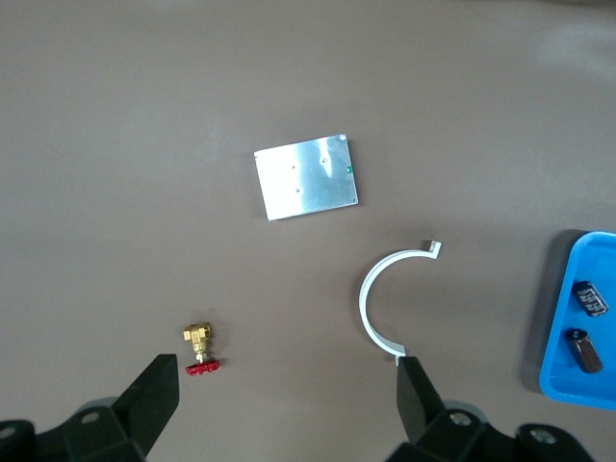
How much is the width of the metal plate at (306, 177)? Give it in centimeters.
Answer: 13.1 centimeters
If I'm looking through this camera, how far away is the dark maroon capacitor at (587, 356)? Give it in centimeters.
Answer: 55.2 centimeters
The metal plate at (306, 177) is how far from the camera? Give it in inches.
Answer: 20.6 inches
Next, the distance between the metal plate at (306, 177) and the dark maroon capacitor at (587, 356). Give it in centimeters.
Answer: 49.5 centimeters
